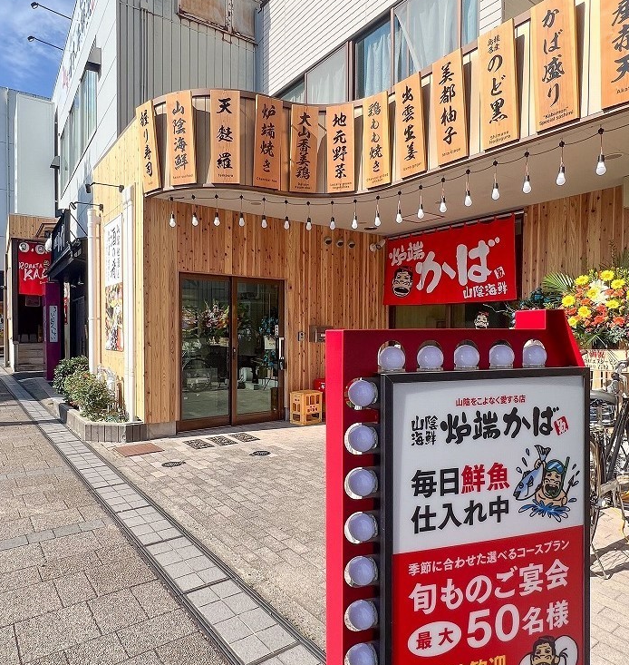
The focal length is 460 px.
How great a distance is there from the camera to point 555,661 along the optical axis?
170 centimetres

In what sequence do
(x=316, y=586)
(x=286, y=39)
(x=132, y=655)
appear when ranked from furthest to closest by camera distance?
1. (x=286, y=39)
2. (x=316, y=586)
3. (x=132, y=655)

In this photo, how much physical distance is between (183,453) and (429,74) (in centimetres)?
620

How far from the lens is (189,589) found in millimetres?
3335

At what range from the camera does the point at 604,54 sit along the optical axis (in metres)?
4.53

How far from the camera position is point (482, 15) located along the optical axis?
21.8ft

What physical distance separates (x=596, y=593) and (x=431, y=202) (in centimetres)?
594

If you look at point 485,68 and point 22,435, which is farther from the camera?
point 22,435

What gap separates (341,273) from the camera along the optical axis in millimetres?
9987

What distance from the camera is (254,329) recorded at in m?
8.77

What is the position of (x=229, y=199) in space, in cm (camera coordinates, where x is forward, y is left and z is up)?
(754, 143, 222)

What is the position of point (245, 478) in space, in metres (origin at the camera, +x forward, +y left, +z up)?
(5.74, 0.89, -1.84)

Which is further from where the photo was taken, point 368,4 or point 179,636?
point 368,4

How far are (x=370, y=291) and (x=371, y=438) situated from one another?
9214mm

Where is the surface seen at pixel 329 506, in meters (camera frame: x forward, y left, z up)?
(1.47, -0.04, -0.55)

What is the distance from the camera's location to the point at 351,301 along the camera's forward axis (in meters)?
10.2

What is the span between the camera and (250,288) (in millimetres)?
8685

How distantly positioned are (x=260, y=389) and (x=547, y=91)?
21.0 feet

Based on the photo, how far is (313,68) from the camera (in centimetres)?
991

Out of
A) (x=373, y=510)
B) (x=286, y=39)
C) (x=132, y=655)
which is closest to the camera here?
(x=373, y=510)

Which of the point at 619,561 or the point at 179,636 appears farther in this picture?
the point at 619,561

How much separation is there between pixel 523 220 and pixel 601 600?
625 cm

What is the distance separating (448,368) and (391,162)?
218 inches
